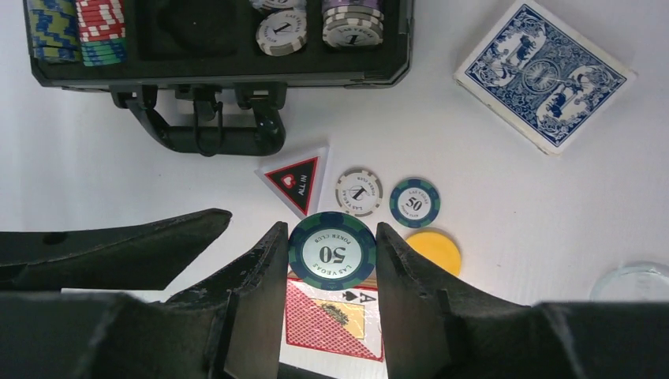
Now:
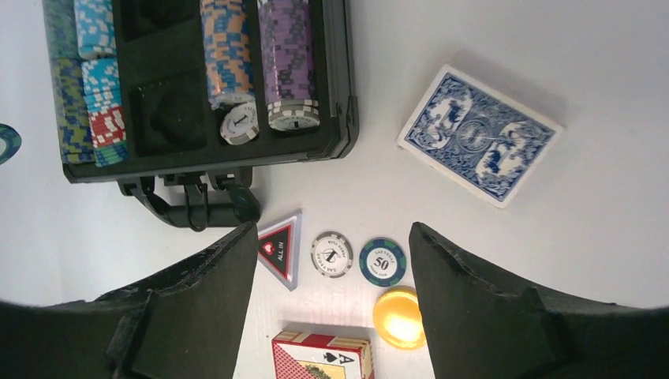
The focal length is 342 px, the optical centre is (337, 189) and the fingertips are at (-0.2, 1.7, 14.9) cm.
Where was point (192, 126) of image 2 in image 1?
[213, 32]
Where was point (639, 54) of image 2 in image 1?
out of view
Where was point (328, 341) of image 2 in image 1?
[349, 279]
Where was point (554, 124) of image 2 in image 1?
[627, 71]
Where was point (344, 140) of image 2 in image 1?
[405, 63]
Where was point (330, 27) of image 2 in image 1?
out of view
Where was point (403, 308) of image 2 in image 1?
[432, 250]
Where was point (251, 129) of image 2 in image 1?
[297, 39]
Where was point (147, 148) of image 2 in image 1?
[152, 50]
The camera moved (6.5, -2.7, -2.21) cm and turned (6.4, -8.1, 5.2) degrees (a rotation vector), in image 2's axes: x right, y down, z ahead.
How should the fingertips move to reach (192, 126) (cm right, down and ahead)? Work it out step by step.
In image 1: (213, 32)
Lens distortion: small
Corrected for the turn = (213, 32) rotated by (-6.4, 8.1, -5.2) degrees = (258, 90)
Parallax in x = 258 - 192 = 66 px
Pixels from centre = 258 - 337 = -79 px
Depth = (focal length · move right - pixels from centre · move ahead) / parallax = (342 · 6.5 - (-79) · (-2.21)) / 66 = (2223 - 174.59) / 66 = 2048.41 / 66 = 31.0 cm
Right of the camera = (x - centre x) · depth / focal length = (192 - 337) · 31.0 / 342 = -13.1 cm
Down from the camera = (y - centre y) · depth / focal length = (126 - 189) · 31.0 / 342 = -5.7 cm
From the fingertips = (right, down, depth) - fingertips = (-13.1, -5.7, 31.0) - (-0.2, 1.7, 14.9) = (-12.9, -7.4, 16.1) cm
Between the fingers? no
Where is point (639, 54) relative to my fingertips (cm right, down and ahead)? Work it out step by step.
In image 1: out of view, so can't triangulate
Depth by eye ≈ 20.5 cm
Right of the camera ≈ 18.4 cm
Down from the camera ≈ -8.2 cm
From the fingertips = (right, down, depth) - fingertips = (18.4, -8.2, 20.5) - (-0.2, 1.7, 14.9) = (18.6, -9.9, 5.6) cm
Between the fingers? no
